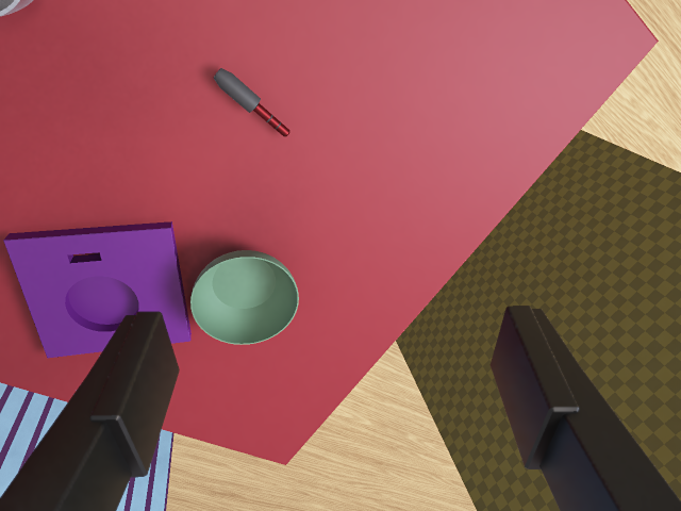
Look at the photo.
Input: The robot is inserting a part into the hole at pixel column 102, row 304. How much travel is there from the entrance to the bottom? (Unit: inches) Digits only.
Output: 0.4
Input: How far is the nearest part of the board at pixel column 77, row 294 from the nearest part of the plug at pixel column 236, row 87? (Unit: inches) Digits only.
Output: 4.0
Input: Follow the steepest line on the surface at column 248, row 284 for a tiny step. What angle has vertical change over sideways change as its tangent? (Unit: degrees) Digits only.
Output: 0
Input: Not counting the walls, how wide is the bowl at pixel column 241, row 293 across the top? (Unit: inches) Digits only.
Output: 3.1
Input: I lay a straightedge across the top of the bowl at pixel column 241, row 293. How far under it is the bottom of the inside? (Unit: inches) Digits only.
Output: 1.1
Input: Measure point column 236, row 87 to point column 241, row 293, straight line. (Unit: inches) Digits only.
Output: 6.5
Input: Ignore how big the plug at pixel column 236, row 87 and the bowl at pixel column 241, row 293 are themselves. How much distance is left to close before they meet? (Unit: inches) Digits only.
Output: 3.4
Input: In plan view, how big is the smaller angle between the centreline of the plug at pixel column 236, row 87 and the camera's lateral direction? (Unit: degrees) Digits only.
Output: 44
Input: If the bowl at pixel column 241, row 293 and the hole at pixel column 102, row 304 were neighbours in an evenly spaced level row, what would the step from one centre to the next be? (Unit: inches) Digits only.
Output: 4.3
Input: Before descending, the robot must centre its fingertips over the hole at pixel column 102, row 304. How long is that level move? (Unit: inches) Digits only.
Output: 7.8
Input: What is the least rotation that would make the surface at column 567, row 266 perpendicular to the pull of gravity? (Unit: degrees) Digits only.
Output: 90
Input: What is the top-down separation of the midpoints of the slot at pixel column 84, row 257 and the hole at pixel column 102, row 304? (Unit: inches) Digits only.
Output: 1.7
